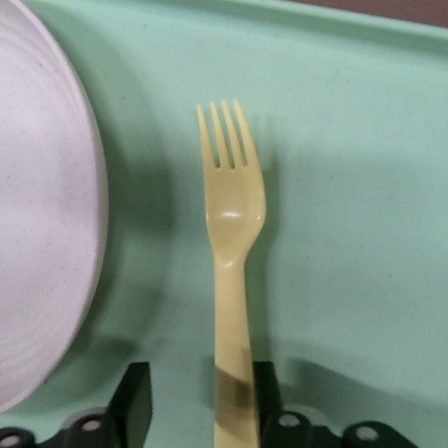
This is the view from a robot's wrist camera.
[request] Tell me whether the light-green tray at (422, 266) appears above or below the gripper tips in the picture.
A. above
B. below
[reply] A
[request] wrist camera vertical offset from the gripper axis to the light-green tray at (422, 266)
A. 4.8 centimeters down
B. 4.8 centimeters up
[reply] B
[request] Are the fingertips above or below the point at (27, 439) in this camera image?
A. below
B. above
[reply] B
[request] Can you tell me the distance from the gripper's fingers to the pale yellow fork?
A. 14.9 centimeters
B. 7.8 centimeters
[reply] B
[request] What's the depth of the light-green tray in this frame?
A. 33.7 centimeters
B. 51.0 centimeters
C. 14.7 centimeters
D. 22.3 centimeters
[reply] C
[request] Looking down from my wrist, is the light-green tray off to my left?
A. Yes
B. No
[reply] B
